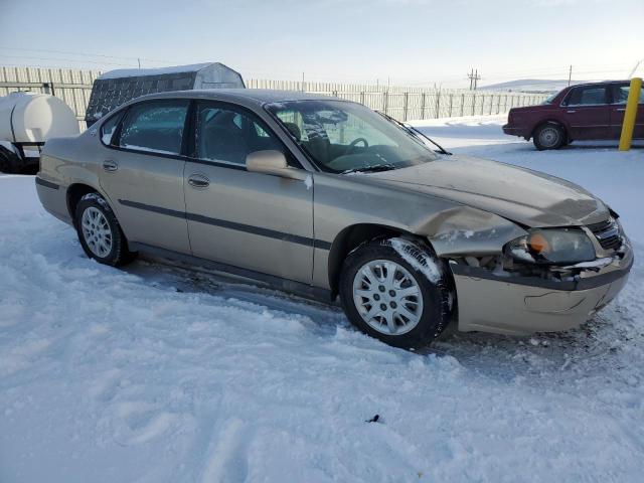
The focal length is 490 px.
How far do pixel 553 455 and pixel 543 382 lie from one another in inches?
24.3

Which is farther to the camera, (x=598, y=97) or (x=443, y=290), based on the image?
(x=598, y=97)

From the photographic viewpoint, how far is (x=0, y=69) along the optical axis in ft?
42.8

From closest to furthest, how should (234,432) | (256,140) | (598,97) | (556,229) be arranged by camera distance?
(234,432) < (556,229) < (256,140) < (598,97)

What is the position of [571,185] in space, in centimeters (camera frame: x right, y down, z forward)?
(177, -40, 348)

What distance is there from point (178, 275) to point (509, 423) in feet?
9.54

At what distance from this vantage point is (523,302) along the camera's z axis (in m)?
2.60

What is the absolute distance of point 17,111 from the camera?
9.90 meters

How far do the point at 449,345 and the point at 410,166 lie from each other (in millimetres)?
1227

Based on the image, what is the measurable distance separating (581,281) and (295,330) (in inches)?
65.6

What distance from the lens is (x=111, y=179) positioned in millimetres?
4051

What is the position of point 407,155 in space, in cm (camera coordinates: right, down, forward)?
(63, -64, 364)

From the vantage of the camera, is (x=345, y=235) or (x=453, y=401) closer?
(x=453, y=401)

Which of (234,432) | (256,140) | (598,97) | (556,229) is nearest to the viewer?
(234,432)

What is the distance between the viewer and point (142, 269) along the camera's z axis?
4367 mm

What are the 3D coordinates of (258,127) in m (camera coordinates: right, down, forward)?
(-0.44, -0.79, 3.40)

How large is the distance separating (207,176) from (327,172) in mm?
916

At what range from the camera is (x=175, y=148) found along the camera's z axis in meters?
3.71

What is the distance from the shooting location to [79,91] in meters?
14.8

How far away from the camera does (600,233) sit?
280 cm

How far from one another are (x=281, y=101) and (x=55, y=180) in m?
2.40

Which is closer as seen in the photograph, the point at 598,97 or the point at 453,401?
the point at 453,401

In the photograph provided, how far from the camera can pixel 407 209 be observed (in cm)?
280
